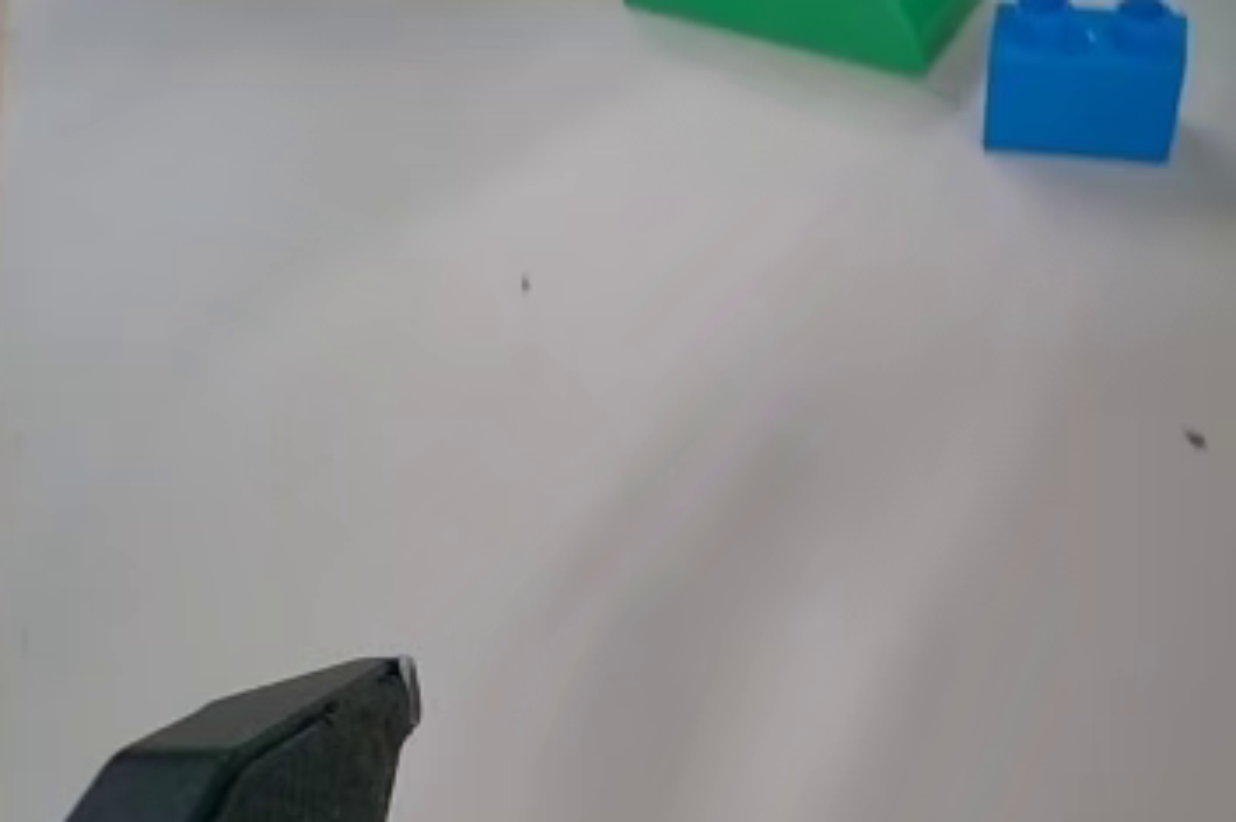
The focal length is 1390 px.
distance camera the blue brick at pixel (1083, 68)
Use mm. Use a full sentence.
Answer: The blue brick at pixel (1083, 68) appears at a camera distance of 224 millimetres.
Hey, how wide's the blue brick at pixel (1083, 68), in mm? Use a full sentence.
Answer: The estimated width of the blue brick at pixel (1083, 68) is 31 millimetres.
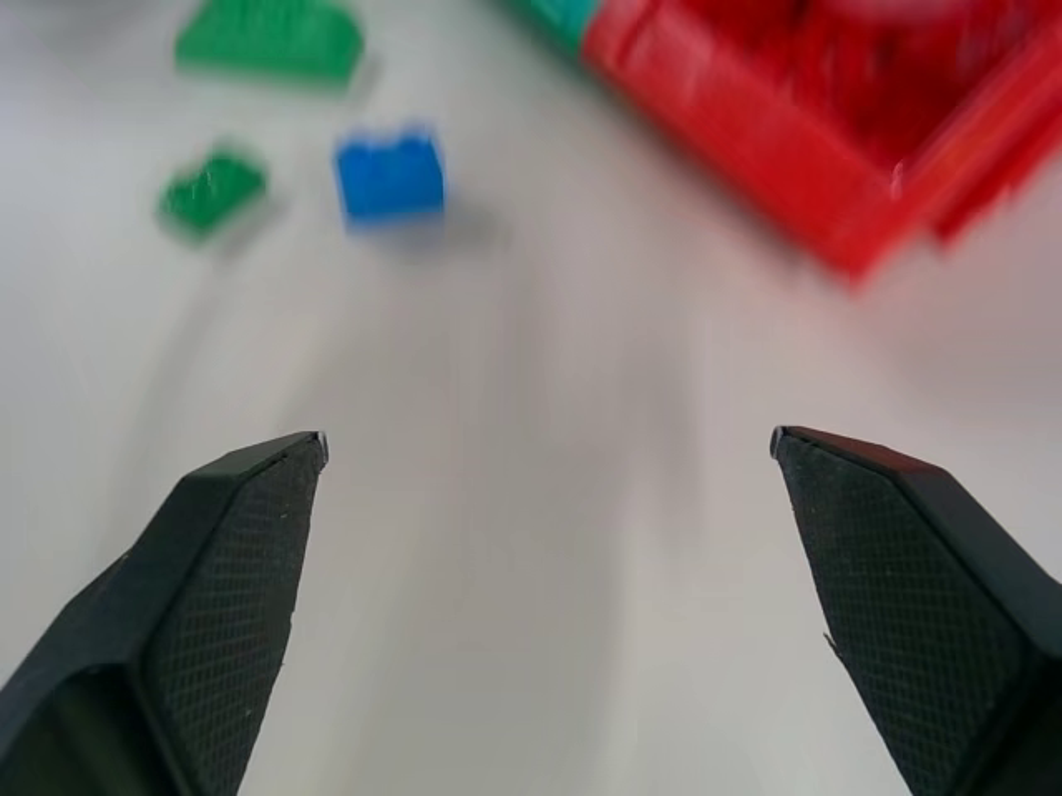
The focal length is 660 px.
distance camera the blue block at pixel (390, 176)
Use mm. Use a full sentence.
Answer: The blue block at pixel (390, 176) appears at a camera distance of 202 millimetres.
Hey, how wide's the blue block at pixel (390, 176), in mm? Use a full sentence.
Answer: The estimated width of the blue block at pixel (390, 176) is 33 millimetres.
